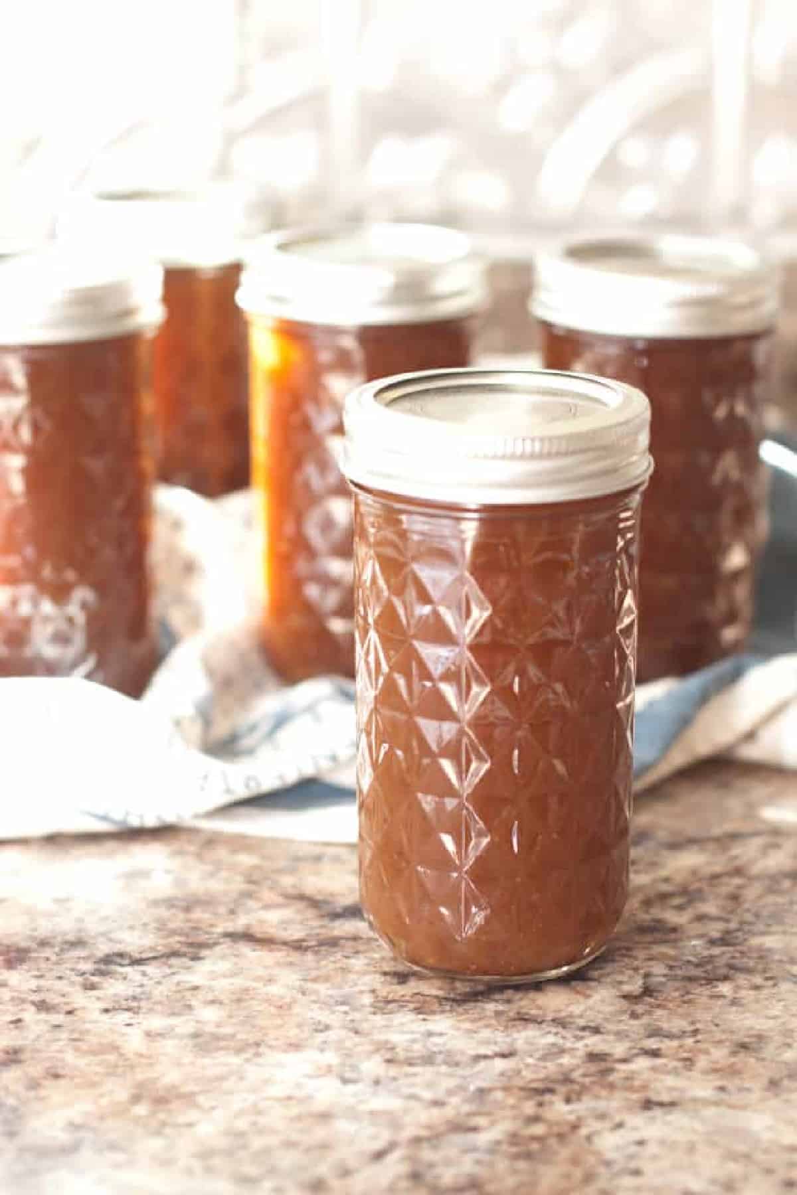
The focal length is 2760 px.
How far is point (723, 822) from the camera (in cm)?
76.9
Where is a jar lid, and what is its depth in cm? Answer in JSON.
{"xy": [496, 436], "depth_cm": 62.0}
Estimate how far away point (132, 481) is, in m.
0.814
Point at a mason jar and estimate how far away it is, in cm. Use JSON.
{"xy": [497, 661], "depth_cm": 64.2}
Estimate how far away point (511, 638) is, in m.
0.640
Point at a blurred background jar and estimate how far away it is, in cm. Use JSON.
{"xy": [307, 385], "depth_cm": 83.1}
